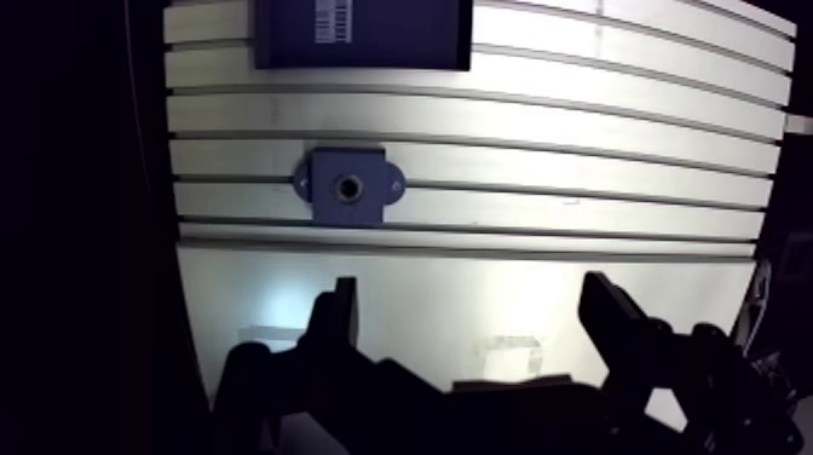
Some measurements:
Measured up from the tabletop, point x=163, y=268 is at 0.018 meters.
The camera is 0.480 meters above the tabletop.
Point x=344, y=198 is 0.019 meters above the tabletop.
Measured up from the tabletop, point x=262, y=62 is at 0.030 meters.
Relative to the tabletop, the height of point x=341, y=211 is 0.019 meters.
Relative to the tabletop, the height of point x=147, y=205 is 0.016 meters.
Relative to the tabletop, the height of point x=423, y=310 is 0.000 meters.
